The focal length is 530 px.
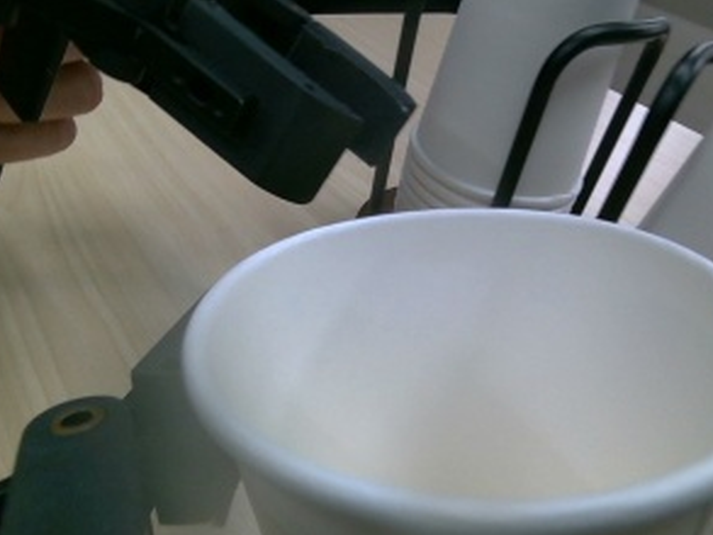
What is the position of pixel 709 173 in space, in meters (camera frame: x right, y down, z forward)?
(0.098, -0.026, 0.139)

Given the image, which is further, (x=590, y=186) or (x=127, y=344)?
(x=590, y=186)

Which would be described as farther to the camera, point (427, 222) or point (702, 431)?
point (427, 222)

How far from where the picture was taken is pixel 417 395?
0.102 meters

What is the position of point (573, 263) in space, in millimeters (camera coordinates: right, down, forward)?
(40, -1, 93)

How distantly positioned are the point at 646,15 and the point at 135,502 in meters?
1.725

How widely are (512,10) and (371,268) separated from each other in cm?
11.6

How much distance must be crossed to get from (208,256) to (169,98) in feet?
0.443

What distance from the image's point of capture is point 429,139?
206 millimetres

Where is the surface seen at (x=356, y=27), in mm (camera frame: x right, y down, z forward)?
(1, -240, 531)

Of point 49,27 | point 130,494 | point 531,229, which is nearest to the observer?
point 130,494

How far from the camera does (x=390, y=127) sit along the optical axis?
0.152 m

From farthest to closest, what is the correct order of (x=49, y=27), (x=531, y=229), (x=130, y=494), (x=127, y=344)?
(x=127, y=344)
(x=49, y=27)
(x=531, y=229)
(x=130, y=494)

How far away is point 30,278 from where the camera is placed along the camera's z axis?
0.219m

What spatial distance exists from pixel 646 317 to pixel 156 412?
7.7 cm

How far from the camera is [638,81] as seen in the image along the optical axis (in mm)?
196

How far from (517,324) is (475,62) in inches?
4.54

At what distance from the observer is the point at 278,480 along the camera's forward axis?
51mm

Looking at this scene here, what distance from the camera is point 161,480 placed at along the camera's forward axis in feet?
0.243

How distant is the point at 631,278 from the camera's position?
87 mm

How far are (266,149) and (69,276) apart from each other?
0.496 ft

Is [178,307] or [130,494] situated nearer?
[130,494]

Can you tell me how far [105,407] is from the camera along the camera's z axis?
67mm
